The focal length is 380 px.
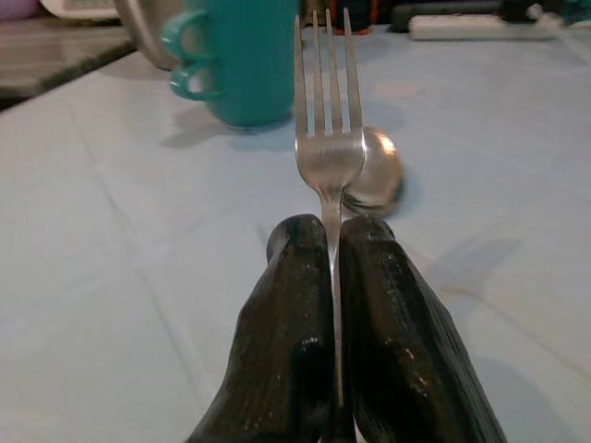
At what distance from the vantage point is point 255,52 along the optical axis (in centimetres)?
24.6

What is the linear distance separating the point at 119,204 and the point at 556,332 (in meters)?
0.216

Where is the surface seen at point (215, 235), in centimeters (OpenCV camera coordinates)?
(-4.0, 1.1, 18.3)

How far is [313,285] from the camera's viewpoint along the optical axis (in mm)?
67

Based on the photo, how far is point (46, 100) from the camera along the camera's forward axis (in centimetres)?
41.6

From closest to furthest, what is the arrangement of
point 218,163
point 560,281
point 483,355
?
1. point 483,355
2. point 560,281
3. point 218,163

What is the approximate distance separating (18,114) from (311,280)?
433mm

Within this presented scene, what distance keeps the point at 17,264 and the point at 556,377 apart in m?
0.223

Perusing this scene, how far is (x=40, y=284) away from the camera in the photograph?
161 millimetres

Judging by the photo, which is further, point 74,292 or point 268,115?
point 268,115

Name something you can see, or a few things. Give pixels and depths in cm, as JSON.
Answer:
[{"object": "metal fork", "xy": [325, 138], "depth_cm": 12.7}]

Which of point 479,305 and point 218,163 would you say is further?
point 218,163

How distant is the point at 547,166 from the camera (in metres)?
0.227

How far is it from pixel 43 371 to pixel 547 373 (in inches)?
6.53

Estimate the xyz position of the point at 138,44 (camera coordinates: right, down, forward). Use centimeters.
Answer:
(-19.4, -20.7, 45.1)

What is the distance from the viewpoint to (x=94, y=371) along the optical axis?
124 mm

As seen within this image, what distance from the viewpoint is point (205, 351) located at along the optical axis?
0.420 ft

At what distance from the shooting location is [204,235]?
0.183 meters
